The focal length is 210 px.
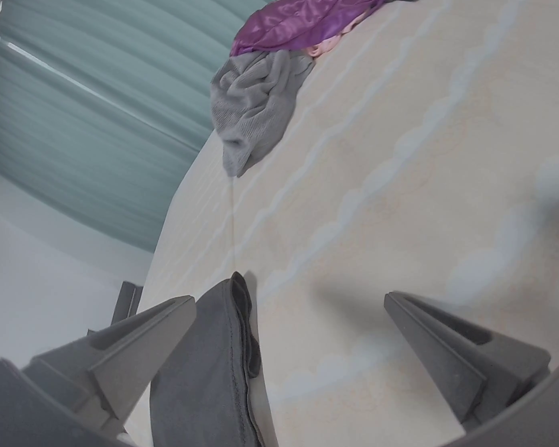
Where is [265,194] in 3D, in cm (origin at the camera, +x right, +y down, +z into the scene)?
(-1.7, -3.3, 23.8)

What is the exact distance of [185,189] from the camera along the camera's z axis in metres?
0.966

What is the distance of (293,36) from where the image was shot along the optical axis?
25.6 centimetres

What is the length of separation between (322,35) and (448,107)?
292 millimetres

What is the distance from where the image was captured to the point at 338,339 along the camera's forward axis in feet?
0.349

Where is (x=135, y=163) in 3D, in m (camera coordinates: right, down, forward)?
(-1.272, -0.486, 1.553)

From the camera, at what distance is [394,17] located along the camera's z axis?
151 mm

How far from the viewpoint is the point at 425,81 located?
4.19 inches

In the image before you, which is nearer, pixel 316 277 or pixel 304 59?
pixel 316 277

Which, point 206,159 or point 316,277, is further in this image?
point 206,159

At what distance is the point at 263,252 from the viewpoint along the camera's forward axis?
0.196 m

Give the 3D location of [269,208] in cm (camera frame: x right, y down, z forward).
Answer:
(-1.0, -1.6, 21.8)

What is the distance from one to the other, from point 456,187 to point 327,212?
3.37 inches

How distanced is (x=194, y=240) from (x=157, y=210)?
73.33 inches

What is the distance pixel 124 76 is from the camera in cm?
103.1

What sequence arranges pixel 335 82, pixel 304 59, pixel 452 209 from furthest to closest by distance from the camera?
1. pixel 304 59
2. pixel 335 82
3. pixel 452 209

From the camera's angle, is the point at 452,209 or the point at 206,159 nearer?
the point at 452,209

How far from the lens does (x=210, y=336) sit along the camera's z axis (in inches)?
7.16

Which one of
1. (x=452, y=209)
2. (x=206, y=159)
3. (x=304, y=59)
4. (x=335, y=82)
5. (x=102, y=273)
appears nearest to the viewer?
(x=452, y=209)

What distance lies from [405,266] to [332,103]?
0.593 feet

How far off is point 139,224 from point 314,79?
2408 mm

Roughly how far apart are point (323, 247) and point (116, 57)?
1.797 m

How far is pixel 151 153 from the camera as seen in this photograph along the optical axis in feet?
4.991
